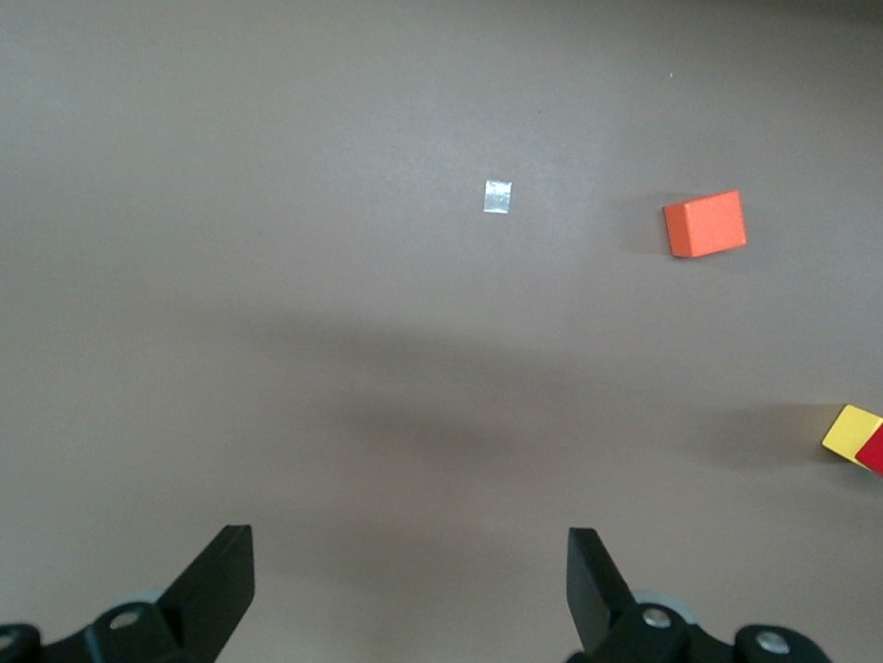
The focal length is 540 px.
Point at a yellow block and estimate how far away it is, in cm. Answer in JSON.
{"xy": [857, 424], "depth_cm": 52.8}
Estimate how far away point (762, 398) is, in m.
0.549
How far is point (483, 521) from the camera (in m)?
0.575
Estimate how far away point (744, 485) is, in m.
0.566
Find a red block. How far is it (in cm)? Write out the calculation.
Position in the image: (707, 224)
Endpoints: (699, 198), (712, 251)
Apparent size = sqrt((712 - 699)^2 + (251 - 198)^2) = 55 px
Real size ≈ 4.9 cm
Distance = focal length * real size / apparent size = 540 * 4.9 / 55 = 48.1 cm
